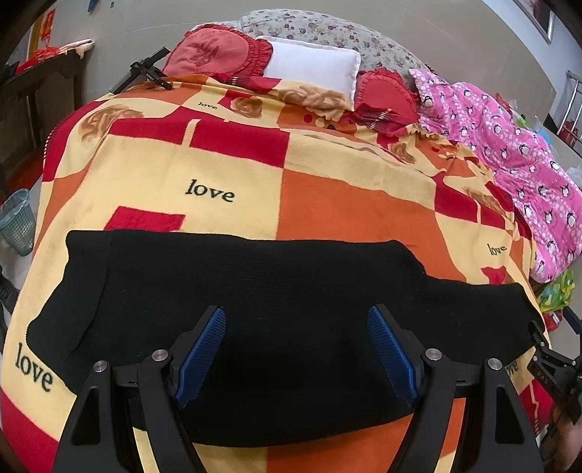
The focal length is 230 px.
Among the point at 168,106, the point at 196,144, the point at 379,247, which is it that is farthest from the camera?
the point at 168,106

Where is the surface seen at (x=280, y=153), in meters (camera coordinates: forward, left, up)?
(0.267, 0.013, 0.099)

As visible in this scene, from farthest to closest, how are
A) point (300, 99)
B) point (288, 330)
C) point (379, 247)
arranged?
1. point (300, 99)
2. point (379, 247)
3. point (288, 330)

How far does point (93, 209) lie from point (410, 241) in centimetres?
36.4

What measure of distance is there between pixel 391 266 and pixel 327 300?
0.226 feet

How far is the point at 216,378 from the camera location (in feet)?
0.357

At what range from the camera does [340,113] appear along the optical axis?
0.674 m

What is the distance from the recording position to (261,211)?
0.233m

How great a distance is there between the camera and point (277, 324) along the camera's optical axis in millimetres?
133

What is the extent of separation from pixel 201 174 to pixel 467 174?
80.1cm

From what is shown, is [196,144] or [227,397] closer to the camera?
[227,397]

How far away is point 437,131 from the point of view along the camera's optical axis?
31.87 inches

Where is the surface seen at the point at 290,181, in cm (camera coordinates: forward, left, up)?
(26.3, 0.1, 6.3)

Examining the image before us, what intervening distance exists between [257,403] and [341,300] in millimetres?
87

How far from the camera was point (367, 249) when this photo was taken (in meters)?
0.191

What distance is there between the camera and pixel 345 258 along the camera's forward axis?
175mm

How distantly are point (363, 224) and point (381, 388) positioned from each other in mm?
180

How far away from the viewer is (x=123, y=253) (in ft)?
0.434

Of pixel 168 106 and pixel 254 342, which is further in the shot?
pixel 168 106

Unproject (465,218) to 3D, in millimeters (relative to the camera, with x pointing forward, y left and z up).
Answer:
(326, -307, 33)

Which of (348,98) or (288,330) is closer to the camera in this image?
(288,330)

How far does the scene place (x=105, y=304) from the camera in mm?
109

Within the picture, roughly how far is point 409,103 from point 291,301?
2.997ft
